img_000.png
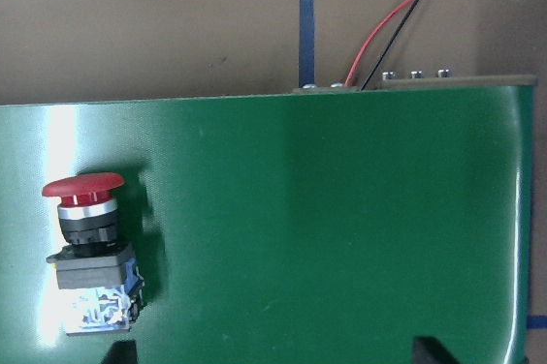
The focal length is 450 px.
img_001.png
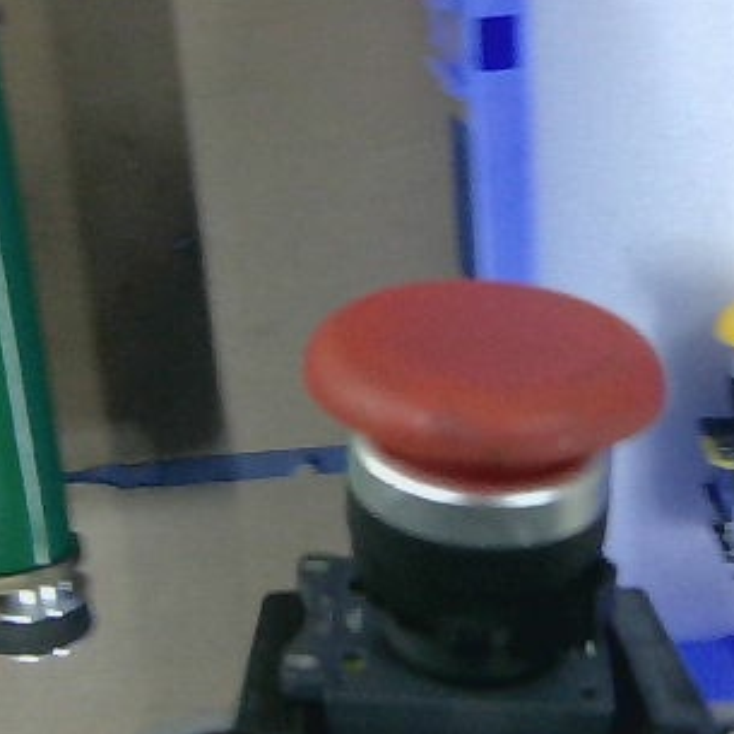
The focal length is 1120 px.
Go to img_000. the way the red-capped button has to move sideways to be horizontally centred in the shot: right.
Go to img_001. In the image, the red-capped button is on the right.
